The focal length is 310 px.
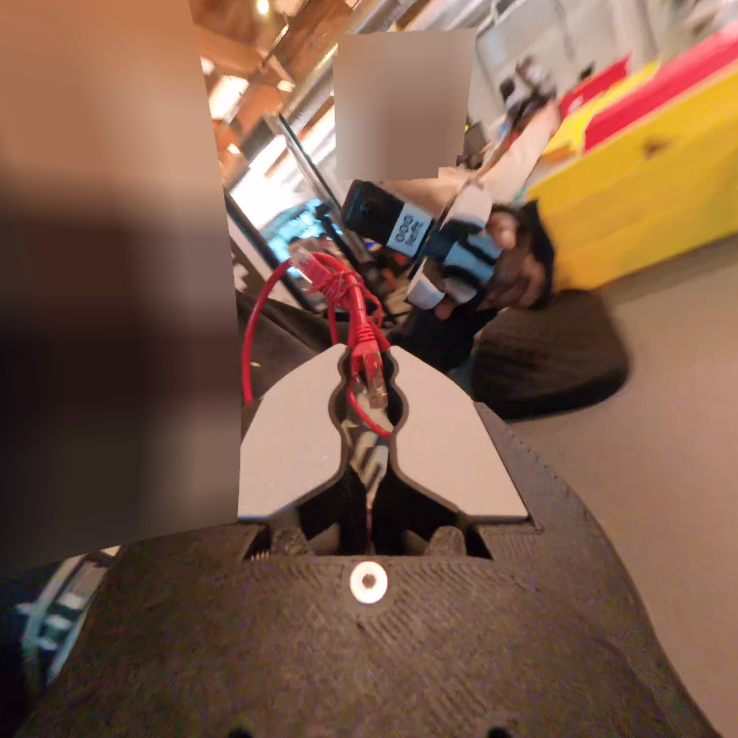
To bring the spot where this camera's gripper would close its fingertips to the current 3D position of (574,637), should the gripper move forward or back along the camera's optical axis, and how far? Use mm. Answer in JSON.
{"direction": "back", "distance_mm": 100}

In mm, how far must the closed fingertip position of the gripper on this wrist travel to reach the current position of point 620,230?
316

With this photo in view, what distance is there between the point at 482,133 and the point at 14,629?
527.2 centimetres

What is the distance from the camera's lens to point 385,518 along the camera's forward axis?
0.252m

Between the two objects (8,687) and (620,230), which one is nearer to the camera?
(8,687)

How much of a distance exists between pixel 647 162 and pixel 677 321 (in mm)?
138

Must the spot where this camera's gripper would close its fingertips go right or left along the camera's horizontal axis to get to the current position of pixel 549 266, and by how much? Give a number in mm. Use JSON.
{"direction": "right", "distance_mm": 149}

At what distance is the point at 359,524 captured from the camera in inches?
9.74

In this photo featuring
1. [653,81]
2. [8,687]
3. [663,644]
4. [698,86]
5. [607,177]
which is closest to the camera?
[663,644]

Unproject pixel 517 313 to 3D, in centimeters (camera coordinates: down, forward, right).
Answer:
(-6.4, 36.0, 17.2)

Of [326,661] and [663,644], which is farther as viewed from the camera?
[663,644]

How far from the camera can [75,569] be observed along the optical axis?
0.162m

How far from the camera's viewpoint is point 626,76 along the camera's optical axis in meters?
1.338

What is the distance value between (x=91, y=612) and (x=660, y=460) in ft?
0.797

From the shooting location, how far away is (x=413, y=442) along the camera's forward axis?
0.081 m

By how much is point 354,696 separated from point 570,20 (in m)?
7.171

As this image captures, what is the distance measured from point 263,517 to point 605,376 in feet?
0.824

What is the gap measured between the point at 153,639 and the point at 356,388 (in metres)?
0.275

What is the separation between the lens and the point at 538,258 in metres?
0.252

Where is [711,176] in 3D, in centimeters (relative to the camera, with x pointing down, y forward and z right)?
(-16.1, 25.9, 28.7)

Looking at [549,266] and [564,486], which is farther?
[549,266]

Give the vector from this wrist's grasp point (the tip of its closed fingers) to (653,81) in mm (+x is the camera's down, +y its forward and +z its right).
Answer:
(-661, 576, 662)

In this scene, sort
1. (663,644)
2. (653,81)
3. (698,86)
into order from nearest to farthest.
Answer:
(663,644) → (698,86) → (653,81)

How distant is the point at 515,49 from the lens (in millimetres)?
4738

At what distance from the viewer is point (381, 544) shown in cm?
23.6

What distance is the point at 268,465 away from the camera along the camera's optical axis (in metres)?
0.074

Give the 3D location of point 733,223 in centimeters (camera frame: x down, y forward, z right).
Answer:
(-13.0, 27.7, 32.6)
